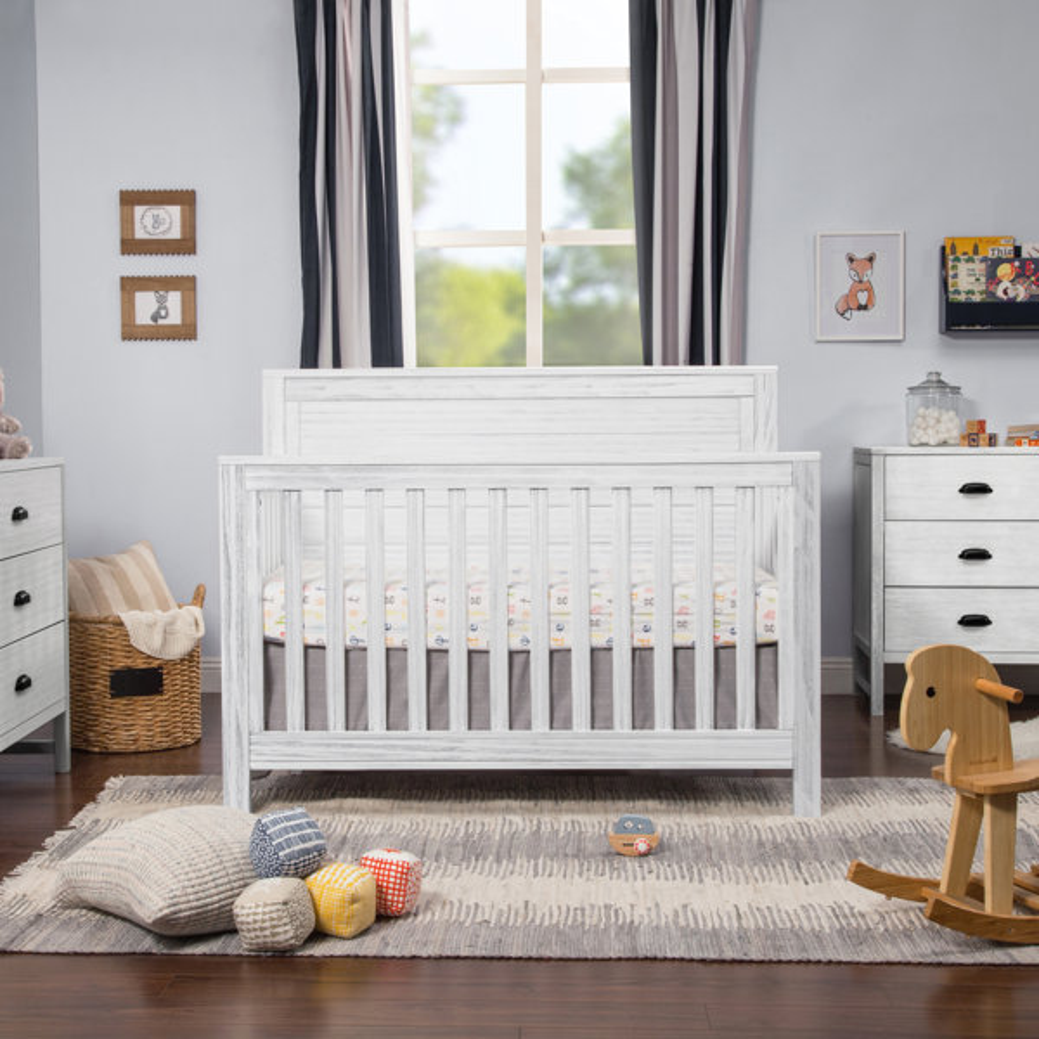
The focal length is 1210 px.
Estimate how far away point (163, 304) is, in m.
3.64
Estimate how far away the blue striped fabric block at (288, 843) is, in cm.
180.3
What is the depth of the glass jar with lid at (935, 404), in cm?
343.8
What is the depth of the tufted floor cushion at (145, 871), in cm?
180.0
